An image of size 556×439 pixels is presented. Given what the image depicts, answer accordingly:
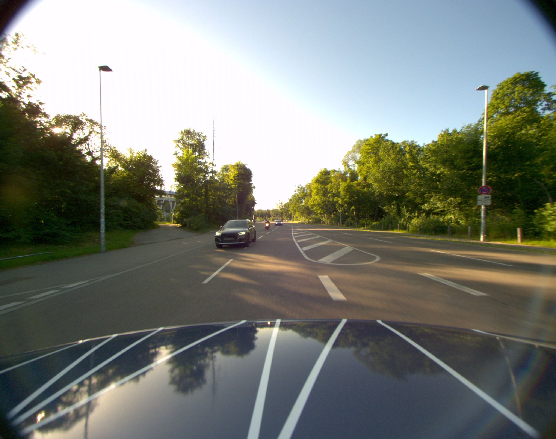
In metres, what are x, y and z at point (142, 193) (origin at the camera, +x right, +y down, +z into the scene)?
(-18.24, -3.73, 26.05)

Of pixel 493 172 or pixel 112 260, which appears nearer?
pixel 112 260

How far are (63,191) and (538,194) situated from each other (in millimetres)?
31997

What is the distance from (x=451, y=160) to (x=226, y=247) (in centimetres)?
1992

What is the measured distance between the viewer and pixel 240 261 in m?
8.01

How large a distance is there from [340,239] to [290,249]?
18.2 ft

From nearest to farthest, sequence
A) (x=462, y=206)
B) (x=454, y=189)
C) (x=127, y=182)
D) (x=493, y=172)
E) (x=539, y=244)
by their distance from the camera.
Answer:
(x=539, y=244), (x=493, y=172), (x=454, y=189), (x=462, y=206), (x=127, y=182)

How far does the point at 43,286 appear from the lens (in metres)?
5.48

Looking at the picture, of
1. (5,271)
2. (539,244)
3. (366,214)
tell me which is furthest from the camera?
(366,214)

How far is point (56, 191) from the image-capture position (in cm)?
1180

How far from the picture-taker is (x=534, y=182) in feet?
46.6

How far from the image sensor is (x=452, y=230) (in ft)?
54.8

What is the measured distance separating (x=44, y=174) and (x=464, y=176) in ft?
96.2

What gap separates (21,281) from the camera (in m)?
6.01

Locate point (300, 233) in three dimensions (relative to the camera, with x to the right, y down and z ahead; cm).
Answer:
(241, 133, 2237)

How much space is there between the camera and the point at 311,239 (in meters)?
15.1

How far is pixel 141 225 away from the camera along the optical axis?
78.9 ft

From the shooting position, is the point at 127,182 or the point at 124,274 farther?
the point at 127,182

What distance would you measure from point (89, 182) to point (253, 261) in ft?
48.6

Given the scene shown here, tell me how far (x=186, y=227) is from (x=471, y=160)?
105 feet

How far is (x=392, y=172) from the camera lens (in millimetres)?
24332

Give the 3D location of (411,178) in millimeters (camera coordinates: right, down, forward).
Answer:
(13536, -4416, 19926)

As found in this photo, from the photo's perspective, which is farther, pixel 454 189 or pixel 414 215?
pixel 414 215
